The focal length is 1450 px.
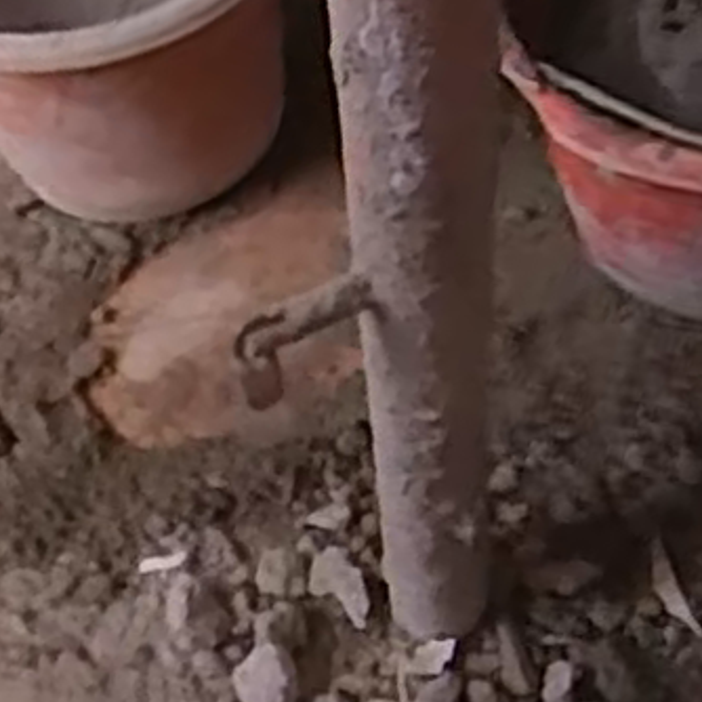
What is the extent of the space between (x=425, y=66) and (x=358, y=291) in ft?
0.333

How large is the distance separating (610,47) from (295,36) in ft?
0.820

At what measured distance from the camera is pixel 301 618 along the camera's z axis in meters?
0.655

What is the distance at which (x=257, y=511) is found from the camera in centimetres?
68.9

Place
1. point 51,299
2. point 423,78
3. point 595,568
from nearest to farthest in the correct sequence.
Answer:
point 423,78 → point 595,568 → point 51,299

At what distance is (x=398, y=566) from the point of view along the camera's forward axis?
594 millimetres

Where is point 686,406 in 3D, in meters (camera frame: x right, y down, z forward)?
(0.160, 0.027, 0.685)

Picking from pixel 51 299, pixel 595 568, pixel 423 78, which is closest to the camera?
pixel 423 78

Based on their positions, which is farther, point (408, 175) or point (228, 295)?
point (228, 295)

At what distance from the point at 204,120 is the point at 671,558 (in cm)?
32.1

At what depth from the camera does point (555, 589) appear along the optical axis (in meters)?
0.631

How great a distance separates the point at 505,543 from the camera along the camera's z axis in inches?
25.94

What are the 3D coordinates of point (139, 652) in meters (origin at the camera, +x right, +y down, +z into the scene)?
(-0.094, 0.134, 0.653)

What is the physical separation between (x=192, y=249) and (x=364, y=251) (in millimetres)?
380

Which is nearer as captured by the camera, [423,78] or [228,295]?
[423,78]

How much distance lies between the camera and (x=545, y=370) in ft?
2.348

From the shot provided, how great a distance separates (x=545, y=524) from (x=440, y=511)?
0.136 m

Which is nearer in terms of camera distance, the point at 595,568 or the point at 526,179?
the point at 595,568

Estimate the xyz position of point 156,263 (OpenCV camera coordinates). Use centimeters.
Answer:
(-10.5, -4.8, 78.9)

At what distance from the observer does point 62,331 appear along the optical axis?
0.764 metres

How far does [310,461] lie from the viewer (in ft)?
2.273

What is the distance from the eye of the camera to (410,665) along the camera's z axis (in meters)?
0.628

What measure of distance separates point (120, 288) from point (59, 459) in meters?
0.113
